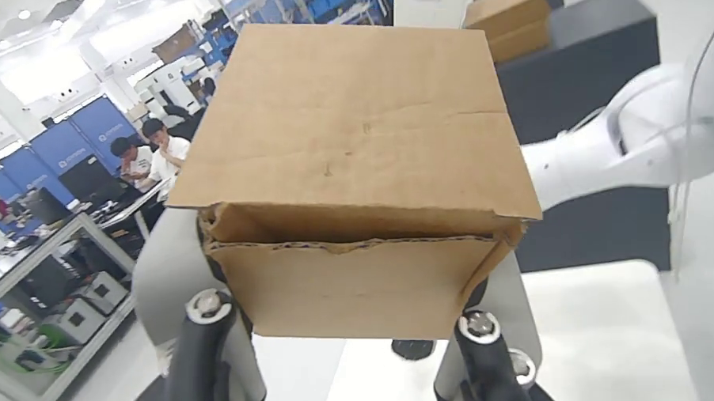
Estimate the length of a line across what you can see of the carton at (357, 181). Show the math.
True size ≈ 8.3 cm
Edges: (178, 178), (532, 185)
Apparent size = √((532 − 178)² + (185 − 178)²) = 354 px
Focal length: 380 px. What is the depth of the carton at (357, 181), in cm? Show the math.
Depth = focal length × true size ÷ apparent size = 380 × 8.3 ÷ 354 = 8.9 cm
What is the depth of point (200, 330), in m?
0.08
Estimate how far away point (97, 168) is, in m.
2.87
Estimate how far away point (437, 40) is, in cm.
11.5
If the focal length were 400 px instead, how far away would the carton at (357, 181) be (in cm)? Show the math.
Depth = focal length × true size ÷ apparent size = 400 × 8.3 ÷ 354 = 9.4 cm
